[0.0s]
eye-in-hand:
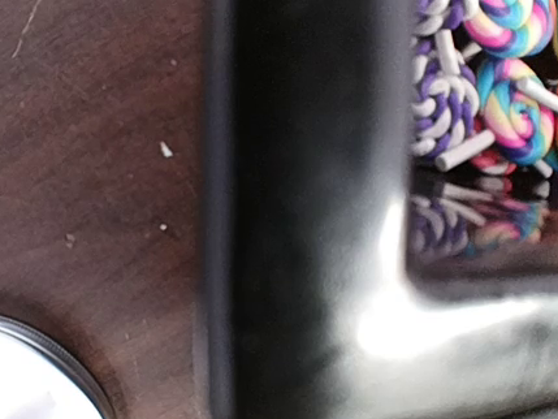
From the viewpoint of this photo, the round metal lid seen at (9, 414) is 12.6 cm away.
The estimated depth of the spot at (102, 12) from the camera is 10.7 cm.
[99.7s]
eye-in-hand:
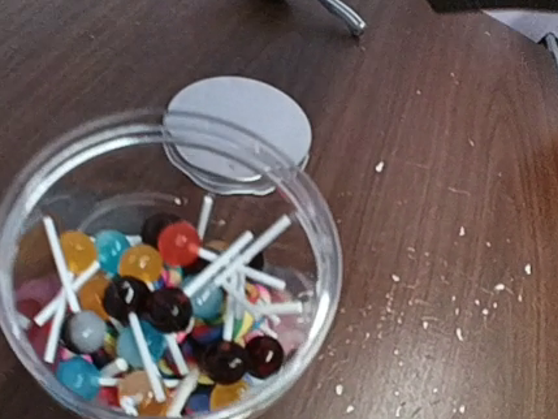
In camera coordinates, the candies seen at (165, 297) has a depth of 11.9 cm.
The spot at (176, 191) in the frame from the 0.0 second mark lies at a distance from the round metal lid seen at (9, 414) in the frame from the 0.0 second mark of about 10.5 cm.
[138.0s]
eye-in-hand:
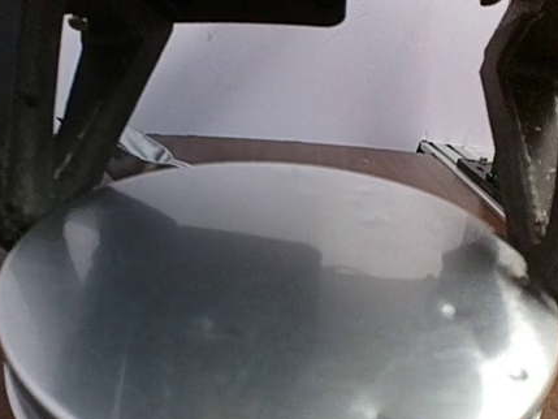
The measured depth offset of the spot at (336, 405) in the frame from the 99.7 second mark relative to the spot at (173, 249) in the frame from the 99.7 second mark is 4.3 cm.
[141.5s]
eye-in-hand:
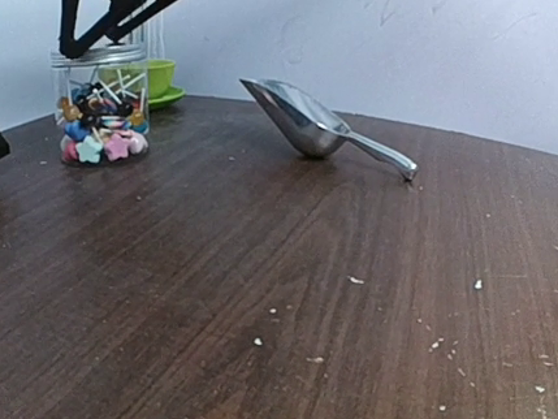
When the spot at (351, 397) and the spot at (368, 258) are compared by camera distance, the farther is the spot at (368, 258).
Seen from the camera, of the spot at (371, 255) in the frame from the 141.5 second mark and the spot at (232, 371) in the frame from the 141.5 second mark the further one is the spot at (371, 255) in the frame from the 141.5 second mark.
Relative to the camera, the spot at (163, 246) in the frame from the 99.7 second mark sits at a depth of 13.4 cm.
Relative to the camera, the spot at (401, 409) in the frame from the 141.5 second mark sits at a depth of 14.1 cm.
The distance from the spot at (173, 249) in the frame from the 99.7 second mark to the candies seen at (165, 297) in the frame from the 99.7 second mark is 2.0 cm.
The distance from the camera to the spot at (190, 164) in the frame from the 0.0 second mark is 11.8 cm.
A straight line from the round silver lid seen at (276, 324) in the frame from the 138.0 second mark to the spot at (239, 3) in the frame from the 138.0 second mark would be 8.9 cm long.
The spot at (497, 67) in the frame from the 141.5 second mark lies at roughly 53.5 cm from the camera.
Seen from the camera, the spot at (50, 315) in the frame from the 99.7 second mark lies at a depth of 11.8 cm.
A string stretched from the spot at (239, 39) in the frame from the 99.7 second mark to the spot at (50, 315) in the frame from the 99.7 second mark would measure 25.8 cm.
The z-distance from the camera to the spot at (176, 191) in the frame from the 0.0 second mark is 11.9 cm.
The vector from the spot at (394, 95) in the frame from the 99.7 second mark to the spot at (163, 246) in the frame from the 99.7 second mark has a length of 24.1 cm.
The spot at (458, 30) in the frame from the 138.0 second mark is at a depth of 55.8 cm.
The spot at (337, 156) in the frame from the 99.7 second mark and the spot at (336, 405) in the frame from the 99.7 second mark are 14.6 cm apart.
